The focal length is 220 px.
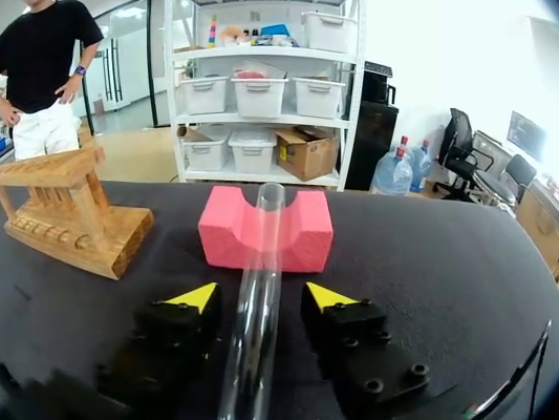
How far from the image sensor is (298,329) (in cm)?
11.0

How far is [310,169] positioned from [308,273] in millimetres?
1316

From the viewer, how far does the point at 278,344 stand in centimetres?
10.2

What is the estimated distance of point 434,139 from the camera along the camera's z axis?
165.1 centimetres

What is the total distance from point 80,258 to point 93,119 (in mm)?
4686

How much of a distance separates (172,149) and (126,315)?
2.498 meters

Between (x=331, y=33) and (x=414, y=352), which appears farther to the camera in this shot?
(x=331, y=33)

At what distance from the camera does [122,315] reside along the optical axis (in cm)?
10.0

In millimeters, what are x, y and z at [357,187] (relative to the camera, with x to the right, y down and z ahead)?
(613, -175, 1670)

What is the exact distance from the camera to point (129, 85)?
8.469 ft

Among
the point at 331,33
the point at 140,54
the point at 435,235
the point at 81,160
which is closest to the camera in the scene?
the point at 81,160

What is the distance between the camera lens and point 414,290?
0.433 feet

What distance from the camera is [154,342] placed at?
2.36 inches

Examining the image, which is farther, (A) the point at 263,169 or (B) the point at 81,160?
(A) the point at 263,169

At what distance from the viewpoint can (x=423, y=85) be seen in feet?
4.509

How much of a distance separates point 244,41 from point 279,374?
141.3cm

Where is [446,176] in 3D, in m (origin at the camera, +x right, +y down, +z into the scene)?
(1.771, -0.335, 1.837)

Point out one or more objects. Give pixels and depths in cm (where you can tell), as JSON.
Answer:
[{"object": "test tube", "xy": [252, 340]}, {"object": "bench", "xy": [438, 266], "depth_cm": 14.9}, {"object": "pink block", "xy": [307, 238], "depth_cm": 12.7}]
